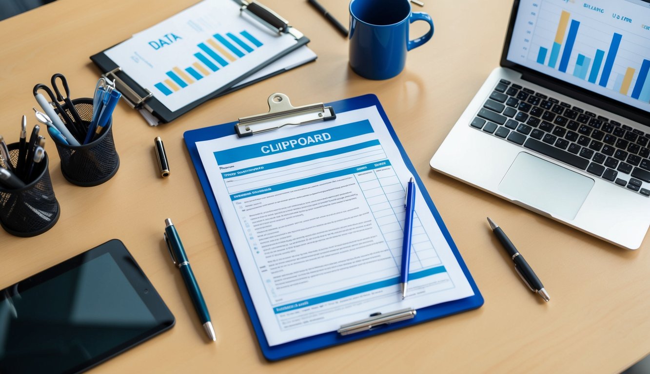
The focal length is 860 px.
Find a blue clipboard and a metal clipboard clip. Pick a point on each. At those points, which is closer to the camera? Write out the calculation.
Blue clipboard: pixel (329, 336), depth ≈ 88.0 cm
Metal clipboard clip: pixel (283, 116), depth ≈ 104.5 cm
Compare the depths: 88.0 < 104.5
Closer: blue clipboard
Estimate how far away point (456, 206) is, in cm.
98.1
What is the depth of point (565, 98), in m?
1.049
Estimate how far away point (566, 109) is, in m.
1.038
